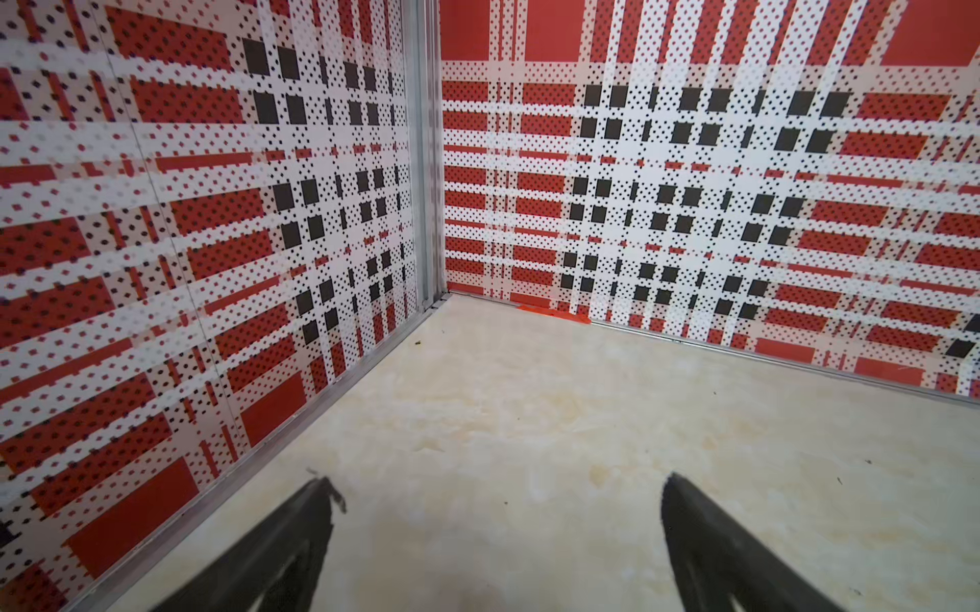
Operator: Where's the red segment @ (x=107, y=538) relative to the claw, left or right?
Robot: Left.
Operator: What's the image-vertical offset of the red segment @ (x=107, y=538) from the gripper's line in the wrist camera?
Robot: Down: 15.6 cm.
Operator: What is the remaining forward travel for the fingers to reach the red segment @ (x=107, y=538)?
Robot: ~8.7 cm.
